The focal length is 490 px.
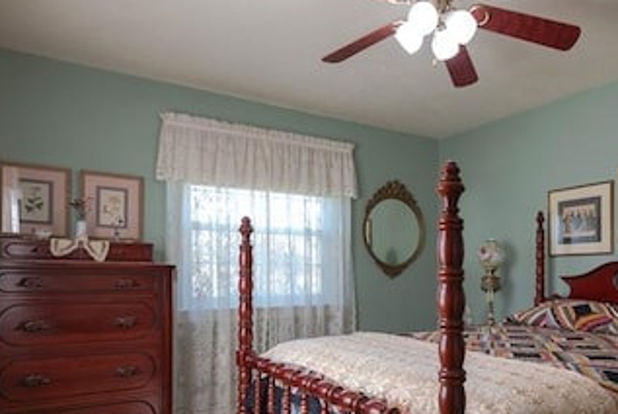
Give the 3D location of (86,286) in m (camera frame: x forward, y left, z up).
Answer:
(3.10, 1.20, -0.48)

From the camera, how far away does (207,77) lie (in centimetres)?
379

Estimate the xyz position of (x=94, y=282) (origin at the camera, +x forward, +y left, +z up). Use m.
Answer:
(3.12, 1.17, -0.46)

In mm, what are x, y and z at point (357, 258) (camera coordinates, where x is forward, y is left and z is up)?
(4483, -477, -485)

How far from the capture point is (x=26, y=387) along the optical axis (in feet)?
9.56

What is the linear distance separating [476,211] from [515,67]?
1601 millimetres

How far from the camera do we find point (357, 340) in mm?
2435

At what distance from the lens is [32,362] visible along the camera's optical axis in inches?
116

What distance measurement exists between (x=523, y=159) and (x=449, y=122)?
2.55 ft

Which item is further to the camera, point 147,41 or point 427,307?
point 427,307

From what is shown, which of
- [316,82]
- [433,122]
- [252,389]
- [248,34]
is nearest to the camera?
[252,389]

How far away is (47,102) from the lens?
371 cm

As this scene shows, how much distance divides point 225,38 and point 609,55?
2.31m

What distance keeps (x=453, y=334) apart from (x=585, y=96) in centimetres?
308

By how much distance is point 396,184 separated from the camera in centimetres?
469

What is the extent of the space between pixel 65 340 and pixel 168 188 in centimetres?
128

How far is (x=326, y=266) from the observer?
431cm

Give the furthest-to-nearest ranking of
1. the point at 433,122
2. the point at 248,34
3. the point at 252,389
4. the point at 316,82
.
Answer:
the point at 433,122
the point at 316,82
the point at 248,34
the point at 252,389

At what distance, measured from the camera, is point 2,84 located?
361 centimetres

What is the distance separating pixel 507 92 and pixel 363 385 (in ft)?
9.06

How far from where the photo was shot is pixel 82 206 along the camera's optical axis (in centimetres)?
365

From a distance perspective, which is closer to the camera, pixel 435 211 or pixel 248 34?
pixel 248 34

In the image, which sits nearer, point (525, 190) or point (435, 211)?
point (525, 190)
